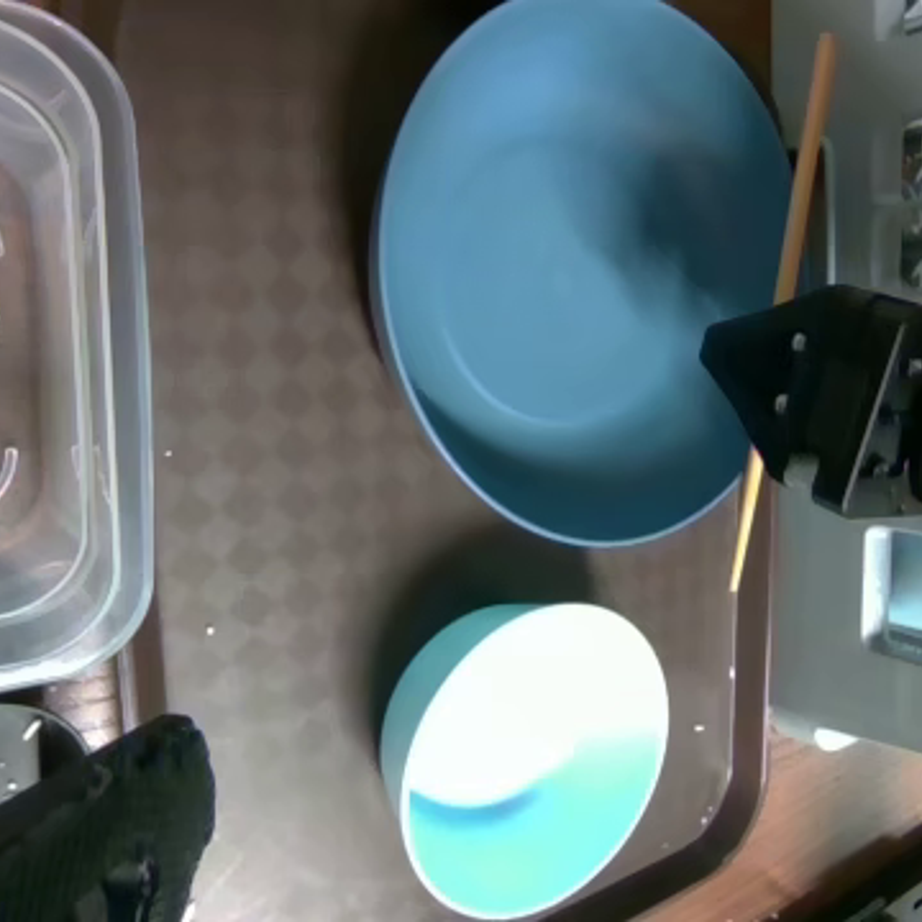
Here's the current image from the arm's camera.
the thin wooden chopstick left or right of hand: right
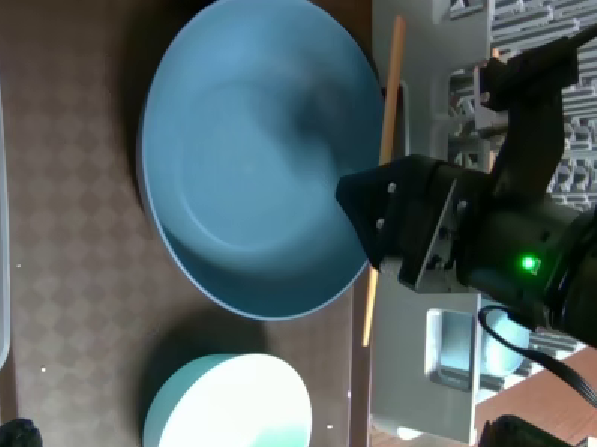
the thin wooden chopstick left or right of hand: right
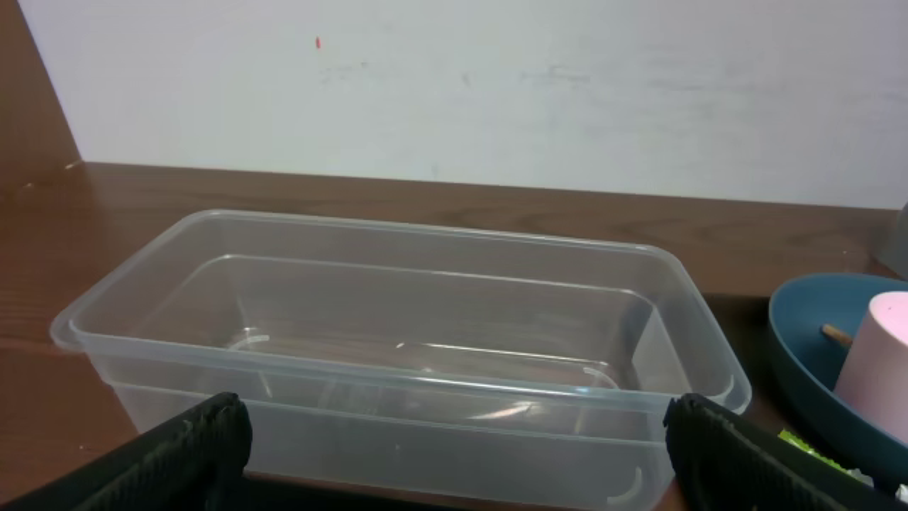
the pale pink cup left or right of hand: right
